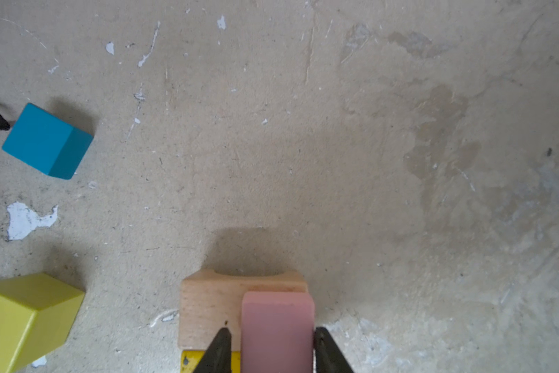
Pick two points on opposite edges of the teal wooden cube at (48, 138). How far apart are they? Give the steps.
Physical size ≈ 2.8 cm
Edges: (34, 168), (59, 119)
Apparent size = √((59 − 34)² + (168 − 119)²) = 55 px
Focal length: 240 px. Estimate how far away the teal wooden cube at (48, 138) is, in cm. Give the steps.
Depth = focal length × physical size ÷ apparent size = 240 × 2.8 ÷ 55 = 12.2 cm
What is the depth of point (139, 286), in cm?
13.8
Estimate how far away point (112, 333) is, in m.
0.136
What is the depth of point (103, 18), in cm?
15.0
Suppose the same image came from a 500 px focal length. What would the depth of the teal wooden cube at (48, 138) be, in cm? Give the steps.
Depth = focal length × physical size ÷ apparent size = 500 × 2.8 ÷ 55 = 25.5 cm
